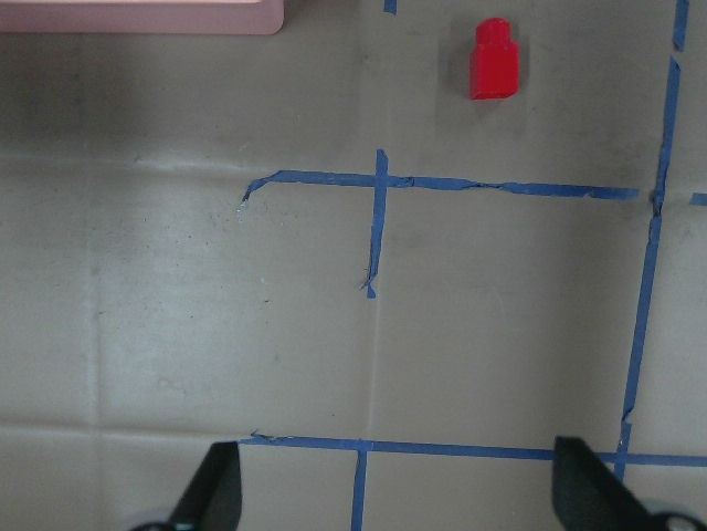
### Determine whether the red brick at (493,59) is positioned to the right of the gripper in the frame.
Yep.

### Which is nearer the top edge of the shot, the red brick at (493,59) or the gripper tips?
The red brick at (493,59).

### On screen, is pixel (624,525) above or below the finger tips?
Below.

